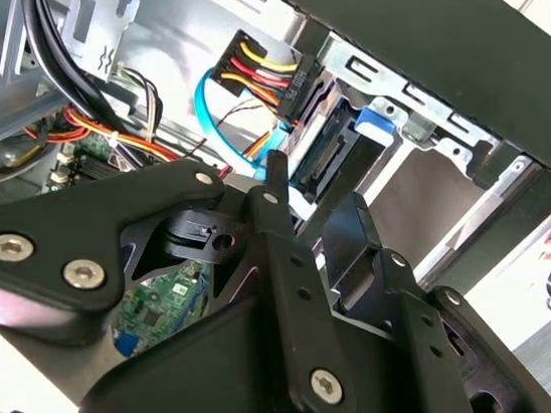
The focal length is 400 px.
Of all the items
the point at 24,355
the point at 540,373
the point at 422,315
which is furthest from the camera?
the point at 540,373

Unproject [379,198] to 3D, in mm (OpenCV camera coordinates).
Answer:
(85, -7, 325)

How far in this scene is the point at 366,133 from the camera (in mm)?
166

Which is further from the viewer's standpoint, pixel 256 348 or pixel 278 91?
pixel 278 91

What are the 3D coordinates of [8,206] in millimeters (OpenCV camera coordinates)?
(-48, 0, 72)

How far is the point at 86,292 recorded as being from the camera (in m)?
0.064

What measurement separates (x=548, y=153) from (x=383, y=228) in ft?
0.486

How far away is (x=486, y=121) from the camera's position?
14.9 centimetres

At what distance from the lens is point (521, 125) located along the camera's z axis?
0.490 feet

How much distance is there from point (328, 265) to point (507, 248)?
9.3 centimetres

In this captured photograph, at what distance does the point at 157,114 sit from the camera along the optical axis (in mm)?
270

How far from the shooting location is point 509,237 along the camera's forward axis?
6.83 inches

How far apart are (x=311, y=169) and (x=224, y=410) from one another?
0.140 m

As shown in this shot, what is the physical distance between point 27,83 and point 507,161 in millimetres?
259

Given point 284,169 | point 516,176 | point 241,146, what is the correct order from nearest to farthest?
1. point 284,169
2. point 516,176
3. point 241,146

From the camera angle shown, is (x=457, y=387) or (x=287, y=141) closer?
(x=457, y=387)

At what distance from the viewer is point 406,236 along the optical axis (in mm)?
258

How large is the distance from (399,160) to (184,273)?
0.894 ft

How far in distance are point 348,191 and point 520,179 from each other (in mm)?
73

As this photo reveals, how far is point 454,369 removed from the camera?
8.2cm

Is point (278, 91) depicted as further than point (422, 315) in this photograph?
Yes

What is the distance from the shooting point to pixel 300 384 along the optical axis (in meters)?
0.061

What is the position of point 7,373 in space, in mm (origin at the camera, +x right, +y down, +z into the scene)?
(-44, 27, 65)
